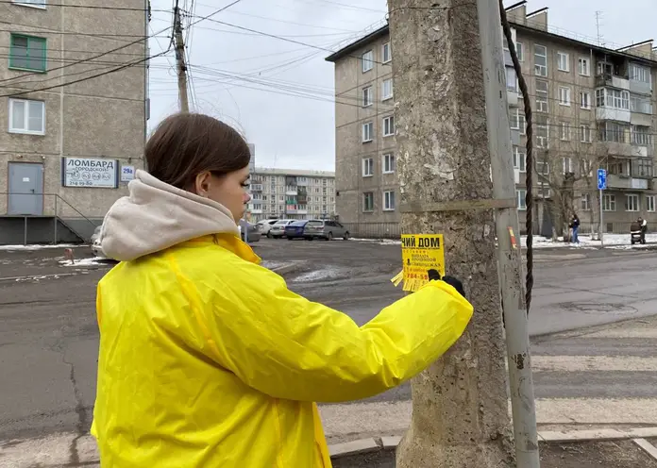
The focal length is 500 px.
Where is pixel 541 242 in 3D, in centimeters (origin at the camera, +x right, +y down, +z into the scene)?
(1297, 49, 3041)

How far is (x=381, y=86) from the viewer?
121 feet

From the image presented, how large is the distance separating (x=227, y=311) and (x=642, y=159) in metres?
49.8

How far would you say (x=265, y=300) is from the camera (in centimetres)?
117

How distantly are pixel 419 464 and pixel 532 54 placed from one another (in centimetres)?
4079

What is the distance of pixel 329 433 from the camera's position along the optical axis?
3.84 m

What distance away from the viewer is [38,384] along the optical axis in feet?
16.0

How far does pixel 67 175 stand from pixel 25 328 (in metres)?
17.8

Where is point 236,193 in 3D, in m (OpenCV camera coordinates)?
(-0.26, -0.11, 1.42)

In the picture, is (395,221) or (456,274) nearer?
(456,274)

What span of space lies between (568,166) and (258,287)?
137 feet

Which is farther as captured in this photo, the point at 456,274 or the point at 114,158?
the point at 114,158

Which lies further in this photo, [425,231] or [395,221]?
[395,221]

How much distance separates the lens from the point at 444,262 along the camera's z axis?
7.08ft

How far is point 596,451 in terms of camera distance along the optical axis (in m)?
3.32

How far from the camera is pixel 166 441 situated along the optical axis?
1210 millimetres

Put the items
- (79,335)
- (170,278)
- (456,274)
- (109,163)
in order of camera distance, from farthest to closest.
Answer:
(109,163)
(79,335)
(456,274)
(170,278)

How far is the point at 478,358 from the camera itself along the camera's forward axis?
2266mm

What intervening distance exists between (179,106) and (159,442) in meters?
1.11

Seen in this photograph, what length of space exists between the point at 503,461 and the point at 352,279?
10.6 metres

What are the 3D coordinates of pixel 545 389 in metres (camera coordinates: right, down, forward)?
(2.09, 1.50, 4.82)

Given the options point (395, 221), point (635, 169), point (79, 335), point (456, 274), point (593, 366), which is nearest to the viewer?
point (456, 274)

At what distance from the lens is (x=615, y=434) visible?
3.54m
